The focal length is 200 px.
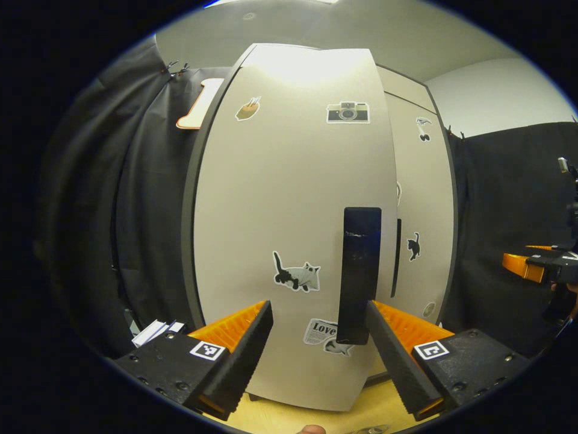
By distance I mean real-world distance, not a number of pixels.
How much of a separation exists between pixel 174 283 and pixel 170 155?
0.482 metres

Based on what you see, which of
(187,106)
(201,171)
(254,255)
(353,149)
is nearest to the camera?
(353,149)

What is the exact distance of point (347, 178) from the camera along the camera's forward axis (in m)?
0.174

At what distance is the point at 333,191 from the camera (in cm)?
17.8

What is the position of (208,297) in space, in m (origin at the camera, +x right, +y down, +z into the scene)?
(-0.108, 0.114, 0.213)

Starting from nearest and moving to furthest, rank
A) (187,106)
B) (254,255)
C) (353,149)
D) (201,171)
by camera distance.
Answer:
(353,149)
(254,255)
(201,171)
(187,106)

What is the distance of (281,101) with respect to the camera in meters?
0.205

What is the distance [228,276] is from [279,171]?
145 millimetres

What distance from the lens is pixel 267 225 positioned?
0.643 feet

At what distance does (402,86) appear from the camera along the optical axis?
323mm

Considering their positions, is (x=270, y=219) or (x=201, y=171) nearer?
(x=270, y=219)

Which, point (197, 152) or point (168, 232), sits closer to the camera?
point (197, 152)

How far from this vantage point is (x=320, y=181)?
7.18 inches

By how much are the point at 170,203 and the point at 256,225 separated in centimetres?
49.4

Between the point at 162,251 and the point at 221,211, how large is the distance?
0.494 m

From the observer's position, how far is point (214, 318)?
21.1cm

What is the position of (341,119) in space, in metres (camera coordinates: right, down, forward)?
(0.053, -0.121, 0.179)

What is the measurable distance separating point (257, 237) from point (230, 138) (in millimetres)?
143

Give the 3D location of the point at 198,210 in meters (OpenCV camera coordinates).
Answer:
(-0.112, -0.009, 0.221)

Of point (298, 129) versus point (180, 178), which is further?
point (180, 178)

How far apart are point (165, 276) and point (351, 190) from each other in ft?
2.163

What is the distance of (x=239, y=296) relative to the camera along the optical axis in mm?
202

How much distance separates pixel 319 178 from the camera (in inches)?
7.20
